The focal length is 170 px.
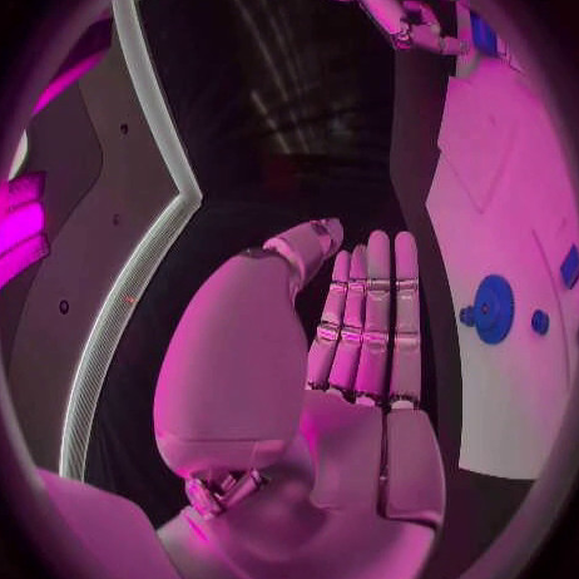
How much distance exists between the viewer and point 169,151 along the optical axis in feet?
3.387

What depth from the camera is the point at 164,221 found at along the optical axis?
1.146 meters

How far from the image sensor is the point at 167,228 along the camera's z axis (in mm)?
1175

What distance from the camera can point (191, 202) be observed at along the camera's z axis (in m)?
1.289

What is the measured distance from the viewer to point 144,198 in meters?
0.987

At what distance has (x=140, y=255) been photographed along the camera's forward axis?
104.5 centimetres

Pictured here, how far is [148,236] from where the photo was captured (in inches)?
41.91

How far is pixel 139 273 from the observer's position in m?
1.056
